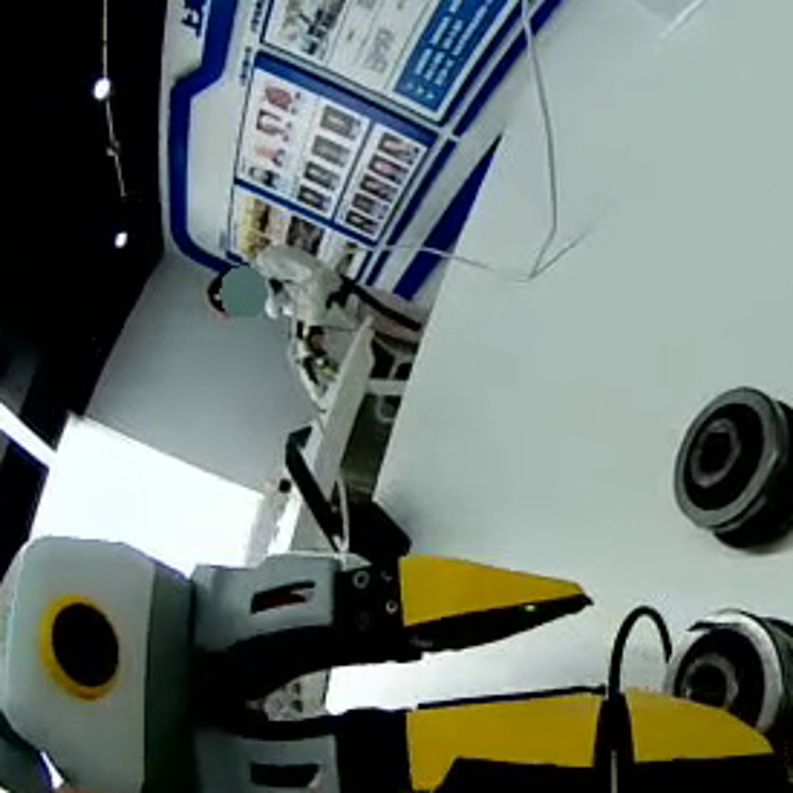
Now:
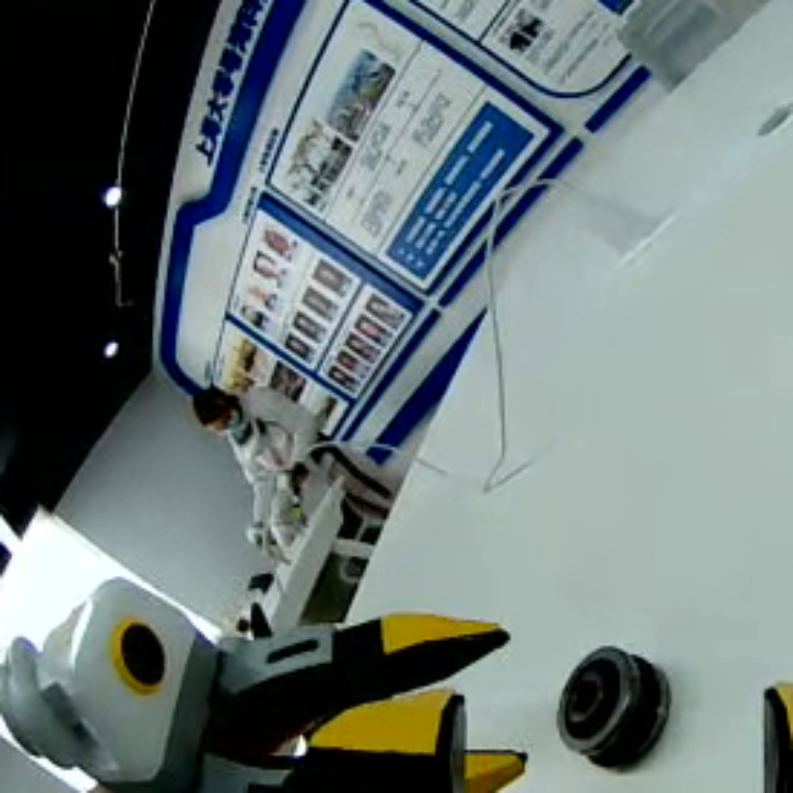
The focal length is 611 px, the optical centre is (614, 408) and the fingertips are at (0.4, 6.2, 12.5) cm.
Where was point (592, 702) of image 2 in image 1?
[725, 460]
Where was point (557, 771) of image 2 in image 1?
[682, 554]
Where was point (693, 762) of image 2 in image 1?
out of view
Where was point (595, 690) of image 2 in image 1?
[728, 444]
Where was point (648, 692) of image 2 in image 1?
out of view
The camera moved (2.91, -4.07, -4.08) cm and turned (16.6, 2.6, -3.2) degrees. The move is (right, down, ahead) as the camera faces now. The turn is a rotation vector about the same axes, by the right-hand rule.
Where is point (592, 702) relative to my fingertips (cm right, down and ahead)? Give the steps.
Match in image 1: (725, 460)
Lens distortion: large, but it has little effect on this depth
Without the rotation = (725, 460) rotated by (-16.6, -2.6, 3.2) degrees = (695, 653)
Shift in x = 695 − 592 = 103 px
Pixels from centre = 695 − 614 = 81 px
Depth = (focal length × move right − pixels from centre × move ahead) ÷ shift = (611 × 2.91 − 81 × (-4.08)) ÷ 103 = (1778.01 − (-330.48)) ÷ 103 = 2108.49 ÷ 103 = 20.5 cm
Right of the camera ≈ -0.8 cm
Down from the camera ≈ 10.8 cm
Offset = (right, down, depth) − fingertips = (-0.8, 10.8, 20.5) − (0.4, 6.2, 12.5) = (-1.2, 4.6, 8.0) cm
Would closing now pinch that exact spot? no
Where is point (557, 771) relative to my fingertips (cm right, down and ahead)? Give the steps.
Match in image 1: (682, 554)
Lens distortion: too large to triangulate
Estimated depth ≈ 22.0 cm
Right of the camera ≈ -2.4 cm
Down from the camera ≈ 15.0 cm
Offset = (right, down, depth) − fingertips = (-2.4, 15.0, 22.0) − (0.4, 6.2, 12.5) = (-2.8, 8.8, 9.5) cm
Would closing now pinch that exact spot? no
